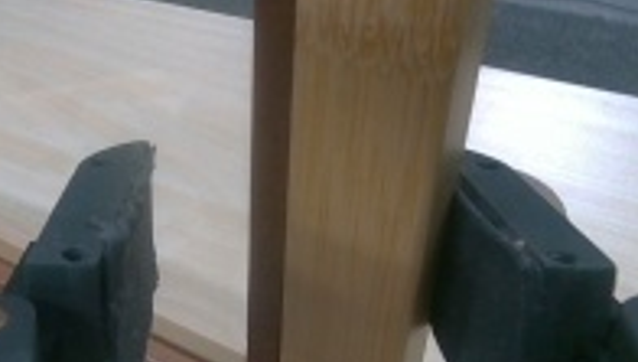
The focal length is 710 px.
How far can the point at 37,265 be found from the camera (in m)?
0.07

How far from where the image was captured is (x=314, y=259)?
82mm

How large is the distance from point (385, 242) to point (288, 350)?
0.02 meters

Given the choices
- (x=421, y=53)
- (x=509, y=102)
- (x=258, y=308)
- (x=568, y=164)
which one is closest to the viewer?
(x=421, y=53)

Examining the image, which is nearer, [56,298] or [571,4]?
[56,298]

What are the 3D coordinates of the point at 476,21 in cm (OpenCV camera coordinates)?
(1.5, -1.5, 6.8)

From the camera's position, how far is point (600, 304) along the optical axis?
74 millimetres

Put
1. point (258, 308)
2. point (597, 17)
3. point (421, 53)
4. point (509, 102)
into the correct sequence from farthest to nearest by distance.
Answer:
point (597, 17), point (509, 102), point (258, 308), point (421, 53)

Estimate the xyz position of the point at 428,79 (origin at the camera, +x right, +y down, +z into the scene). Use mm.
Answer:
(10, -10, 68)

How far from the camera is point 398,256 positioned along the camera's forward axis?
0.255ft

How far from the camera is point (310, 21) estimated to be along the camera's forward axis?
2.72 inches

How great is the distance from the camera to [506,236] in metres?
0.08

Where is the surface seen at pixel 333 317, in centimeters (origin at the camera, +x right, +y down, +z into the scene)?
(0.1, 1.6, 8.4)

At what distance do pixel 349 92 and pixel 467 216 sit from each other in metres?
0.02

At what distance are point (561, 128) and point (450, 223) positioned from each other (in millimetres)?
234

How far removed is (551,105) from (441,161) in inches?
10.07

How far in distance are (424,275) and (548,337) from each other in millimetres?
14

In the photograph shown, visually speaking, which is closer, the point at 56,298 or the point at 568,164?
the point at 56,298

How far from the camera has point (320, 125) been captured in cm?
7.4

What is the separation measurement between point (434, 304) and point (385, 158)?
1.02 inches

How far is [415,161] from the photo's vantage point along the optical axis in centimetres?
7.2

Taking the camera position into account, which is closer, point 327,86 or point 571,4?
point 327,86

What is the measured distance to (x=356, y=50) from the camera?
0.226 ft
